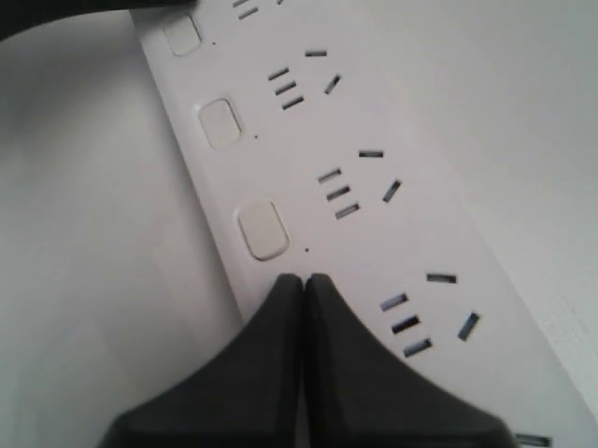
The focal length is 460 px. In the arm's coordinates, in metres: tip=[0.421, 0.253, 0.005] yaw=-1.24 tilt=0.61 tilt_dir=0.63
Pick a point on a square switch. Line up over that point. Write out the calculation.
Square switch: pixel (262, 230)
Spot straight below the gripper: (317, 330)
Gap right in the image ≈ -0.014 m
Gap up in the image ≈ 0.029 m
Image right, in the arm's axes = (cos(yaw), sin(yaw)) = (cos(-1.24), sin(-1.24)) = (0.325, -0.946)
Image up, in the arm's axes = (-sin(yaw), cos(yaw)) = (0.946, 0.325)
Move = gap right × image right + gap up × image up = -0.014 × (0.325, -0.946) + 0.029 × (0.946, 0.325) = (0.023, 0.023) m
Target = tip + move = (0.421, 0.253) + (0.023, 0.023) = (0.444, 0.276) m
Length of the move = √(0.023² + 0.023²) = 0.033 m
Lined up before the move (within 0.02 m)? 0.033 ≥ 0.02, so no
